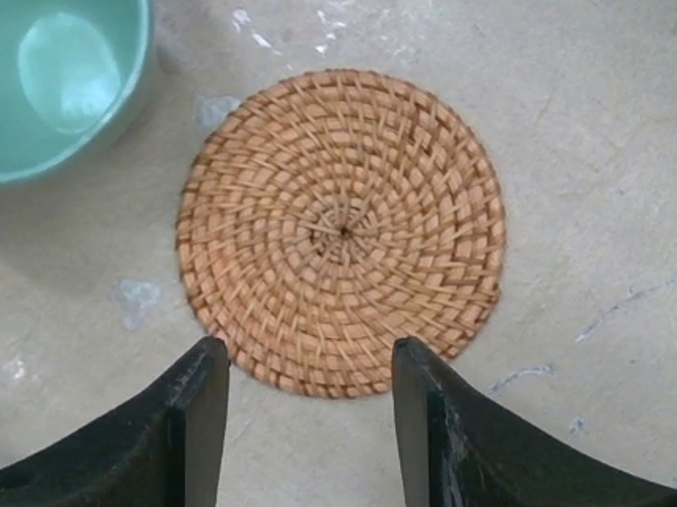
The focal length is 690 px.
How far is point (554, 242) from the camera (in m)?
0.221
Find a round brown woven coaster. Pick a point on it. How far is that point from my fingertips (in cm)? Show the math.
Where the fingertips would meet: at (309, 350), depth ≈ 15.0 cm
Round brown woven coaster: at (344, 212), depth ≈ 22.1 cm
Forward = object depth - fingertip depth = 22.1 - 15.0 = 7.1 cm
Right of the fingertips ≈ 1.0 cm
Down from the fingertips ≈ -3.7 cm
Total distance = √(forward² + right² + down²) = √(7.1² + 1.0² + (-3.7)²) = 8.1 cm
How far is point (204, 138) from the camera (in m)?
0.231
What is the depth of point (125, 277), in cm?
23.3
